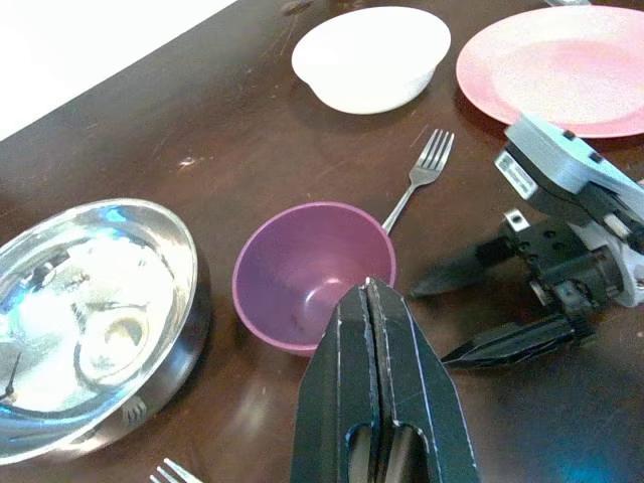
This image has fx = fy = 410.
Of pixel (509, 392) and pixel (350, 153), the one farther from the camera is pixel (350, 153).
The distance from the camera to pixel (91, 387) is 0.248 meters.
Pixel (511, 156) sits 0.201 meters from the camera.
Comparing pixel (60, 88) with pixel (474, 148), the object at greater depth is pixel (60, 88).
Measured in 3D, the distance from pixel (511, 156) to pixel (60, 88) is 0.622 meters.
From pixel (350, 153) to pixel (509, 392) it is 0.248 meters.
